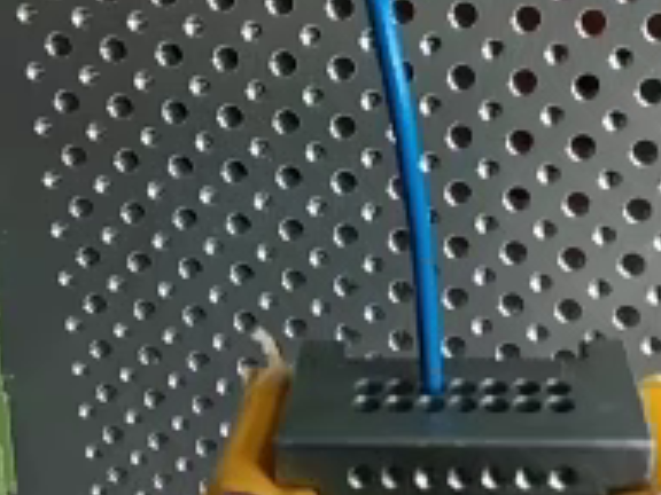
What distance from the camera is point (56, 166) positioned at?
392 millimetres

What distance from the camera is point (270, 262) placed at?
383 mm

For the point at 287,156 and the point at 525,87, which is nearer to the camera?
the point at 525,87

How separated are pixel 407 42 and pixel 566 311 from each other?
109 mm

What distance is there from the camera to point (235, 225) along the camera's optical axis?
0.383 m

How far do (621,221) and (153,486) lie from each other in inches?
9.01

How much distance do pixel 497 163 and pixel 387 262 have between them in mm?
55

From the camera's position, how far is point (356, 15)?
0.335 meters

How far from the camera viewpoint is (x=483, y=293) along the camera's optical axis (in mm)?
363

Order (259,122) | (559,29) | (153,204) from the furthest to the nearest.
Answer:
(153,204) → (259,122) → (559,29)

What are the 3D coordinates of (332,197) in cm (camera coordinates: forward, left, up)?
(36.4, -0.1, 1.7)

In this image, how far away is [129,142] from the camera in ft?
1.243

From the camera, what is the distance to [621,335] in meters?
0.354

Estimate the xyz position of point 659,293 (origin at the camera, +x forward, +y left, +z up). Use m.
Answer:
(0.347, -0.113, -0.016)

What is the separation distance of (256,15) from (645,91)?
12.8 cm

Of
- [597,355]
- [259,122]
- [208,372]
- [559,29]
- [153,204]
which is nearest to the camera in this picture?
[597,355]

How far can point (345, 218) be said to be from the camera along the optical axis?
1.201ft

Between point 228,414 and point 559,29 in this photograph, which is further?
point 228,414

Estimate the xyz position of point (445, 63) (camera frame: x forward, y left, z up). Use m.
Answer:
(0.332, -0.037, 0.059)

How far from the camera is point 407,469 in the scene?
4.40 inches

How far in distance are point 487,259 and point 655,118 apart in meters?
0.076

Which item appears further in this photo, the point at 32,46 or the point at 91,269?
the point at 91,269
